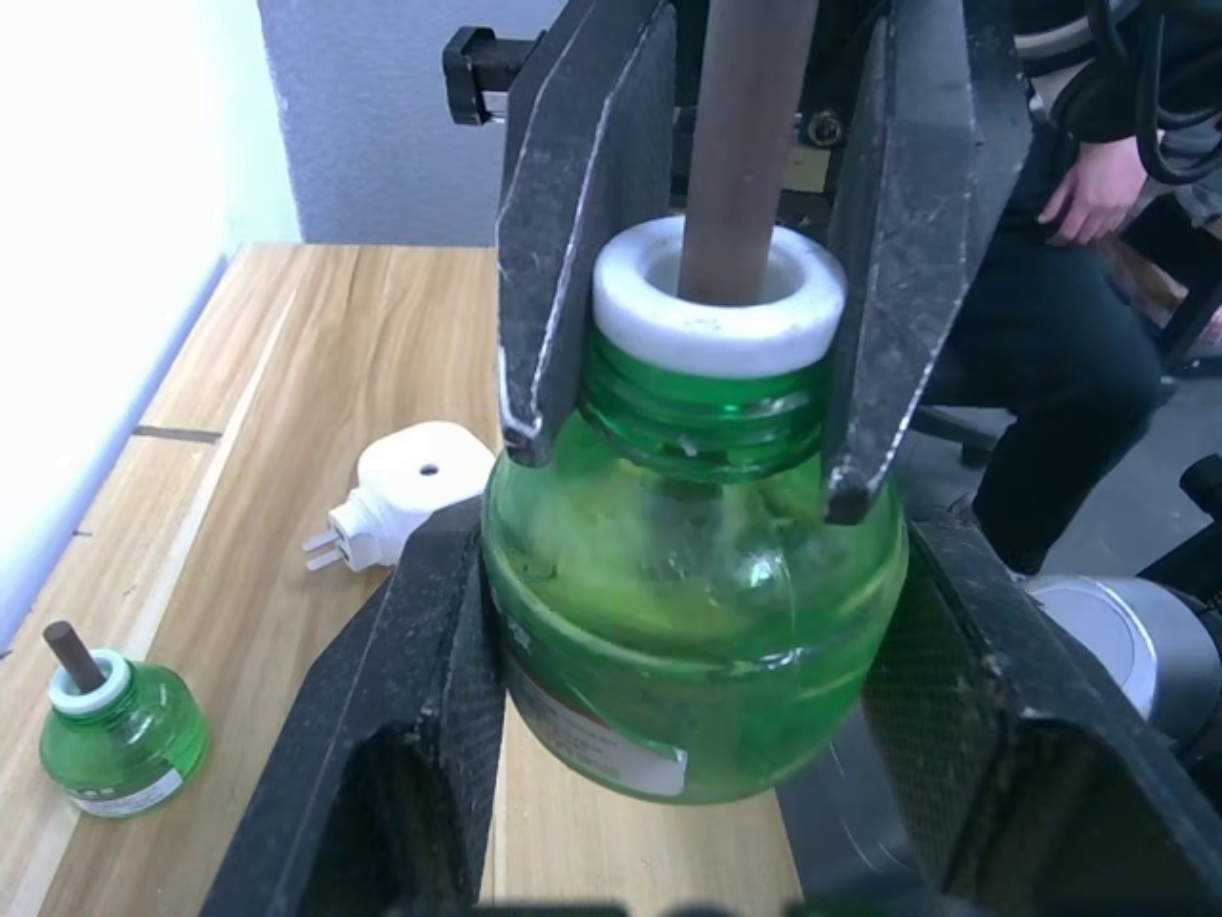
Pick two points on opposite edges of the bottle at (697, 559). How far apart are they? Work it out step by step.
Physical size ≈ 5.6 cm
Edges: (638, 225), (739, 797)
Apparent size = √((739 - 638)² + (797 - 225)²) = 581 px
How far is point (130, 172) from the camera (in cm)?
41.6
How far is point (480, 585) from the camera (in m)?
0.074
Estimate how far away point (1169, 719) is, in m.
0.306
